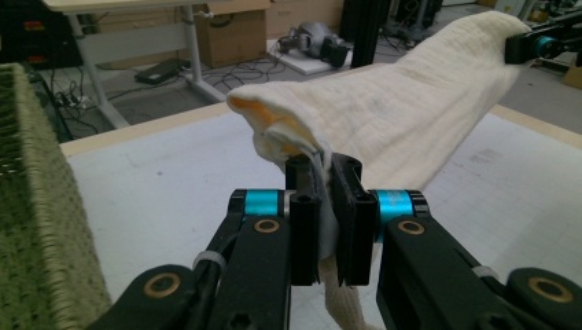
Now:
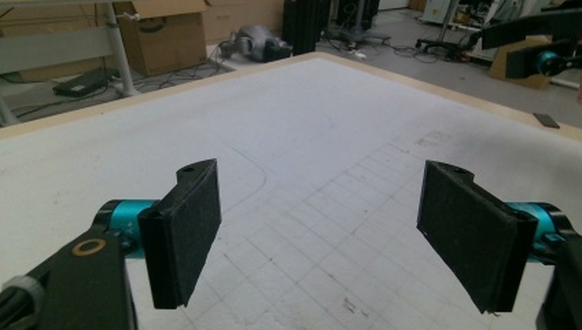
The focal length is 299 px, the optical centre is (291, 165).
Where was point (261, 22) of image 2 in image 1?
[321, 19]
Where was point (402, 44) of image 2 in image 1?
hidden
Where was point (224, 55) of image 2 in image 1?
[282, 50]
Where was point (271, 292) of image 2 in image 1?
hidden
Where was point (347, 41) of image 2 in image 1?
[406, 40]
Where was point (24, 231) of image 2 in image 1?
[192, 199]
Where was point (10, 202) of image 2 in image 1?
[177, 179]
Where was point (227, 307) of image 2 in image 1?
hidden
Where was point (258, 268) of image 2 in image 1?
hidden
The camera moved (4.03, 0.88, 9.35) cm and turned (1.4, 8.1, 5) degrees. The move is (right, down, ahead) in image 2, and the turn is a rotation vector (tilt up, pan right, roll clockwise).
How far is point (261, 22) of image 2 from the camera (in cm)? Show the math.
In image 1: (321, 19)
Lens distortion: small
Without the rotation = (321, 19) rotated by (-1.4, -8.1, -5) degrees = (266, 28)
Parallax in y = 28 - 22 = 6 px, too small to triangulate
Estimated depth: about 302.7 cm
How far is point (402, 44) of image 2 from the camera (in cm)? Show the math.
In image 1: hidden, so can't triangulate
Estimated depth: about 335.5 cm
